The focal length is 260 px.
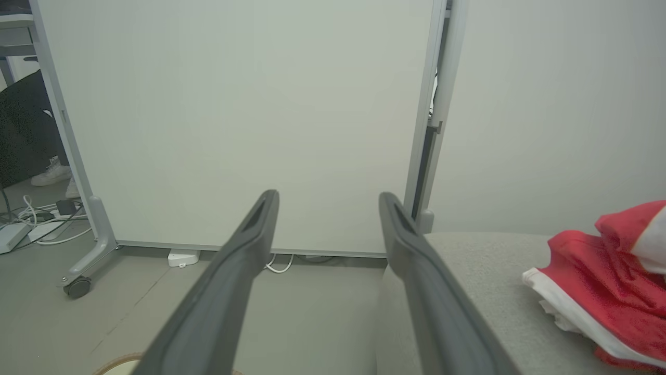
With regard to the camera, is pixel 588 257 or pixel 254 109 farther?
pixel 254 109

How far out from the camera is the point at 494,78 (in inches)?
23.72

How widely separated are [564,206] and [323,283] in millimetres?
761

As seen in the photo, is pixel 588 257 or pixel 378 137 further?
pixel 378 137

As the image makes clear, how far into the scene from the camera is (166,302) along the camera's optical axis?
2.344 ft

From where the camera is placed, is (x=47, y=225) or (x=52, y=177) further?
(x=52, y=177)

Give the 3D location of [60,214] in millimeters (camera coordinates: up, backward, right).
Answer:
(-129, -1081, -1211)

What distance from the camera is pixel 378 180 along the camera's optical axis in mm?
726

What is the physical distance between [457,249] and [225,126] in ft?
2.024

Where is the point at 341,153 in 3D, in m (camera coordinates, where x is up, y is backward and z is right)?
(0.088, -0.698, 0.027)

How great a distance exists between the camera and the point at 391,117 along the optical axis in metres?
0.655

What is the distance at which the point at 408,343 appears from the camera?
1.032ft

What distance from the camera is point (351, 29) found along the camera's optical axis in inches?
22.79

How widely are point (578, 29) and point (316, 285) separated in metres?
0.946

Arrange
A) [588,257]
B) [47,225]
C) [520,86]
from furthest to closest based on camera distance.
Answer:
[47,225], [520,86], [588,257]

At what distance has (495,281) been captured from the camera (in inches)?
13.02

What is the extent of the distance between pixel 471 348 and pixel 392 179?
68.7cm

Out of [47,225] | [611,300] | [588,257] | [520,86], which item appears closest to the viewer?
[611,300]

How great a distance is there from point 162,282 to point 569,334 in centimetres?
96.0

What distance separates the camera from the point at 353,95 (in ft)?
2.089

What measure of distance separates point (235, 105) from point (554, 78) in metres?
0.795

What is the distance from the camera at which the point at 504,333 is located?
0.262 meters

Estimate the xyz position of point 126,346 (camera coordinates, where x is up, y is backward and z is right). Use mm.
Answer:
(-390, -590, -497)
